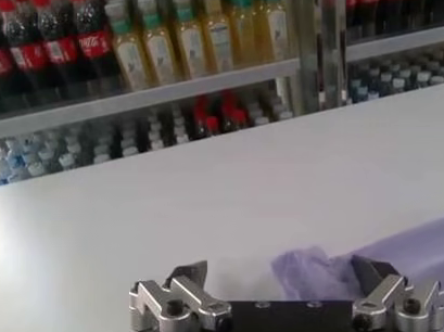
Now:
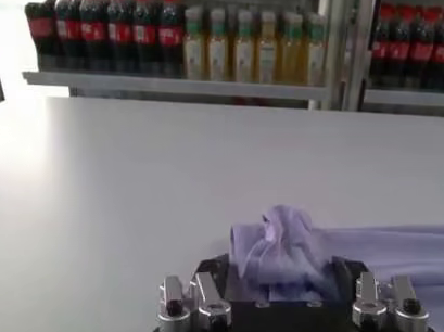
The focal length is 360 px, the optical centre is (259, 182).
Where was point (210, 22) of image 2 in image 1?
[139, 14]
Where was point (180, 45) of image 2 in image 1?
[111, 52]
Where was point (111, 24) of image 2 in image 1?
[13, 48]
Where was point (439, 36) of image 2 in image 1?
out of view
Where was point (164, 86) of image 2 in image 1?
[107, 107]
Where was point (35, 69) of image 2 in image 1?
out of view
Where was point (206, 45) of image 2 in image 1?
[144, 43]
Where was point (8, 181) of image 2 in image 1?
out of view
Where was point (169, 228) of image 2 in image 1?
out of view
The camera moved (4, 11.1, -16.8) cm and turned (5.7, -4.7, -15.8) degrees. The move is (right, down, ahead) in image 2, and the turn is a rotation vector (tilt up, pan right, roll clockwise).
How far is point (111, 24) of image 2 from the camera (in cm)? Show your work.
Same point in image 1: (13, 48)
Lens distortion: small
With the camera's turn undone = (13, 48) rotated by (-5.7, 4.7, 15.8) degrees = (98, 40)
Shift in y = 40 - 24 = 16 px
Pixels from centre = 40 - 182 = -142 px
Depth = (focal length × move down - pixels from centre × move ahead) / shift = (360 × 11.1 - (-142) × (-16.8)) / 16 = (3996 - 2385.6) / 16 = 1610.4 / 16 = 100.7 cm
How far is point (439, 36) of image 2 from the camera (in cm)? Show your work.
Same point in image 1: out of view, so can't triangulate
Estimated depth ≈ 108.0 cm
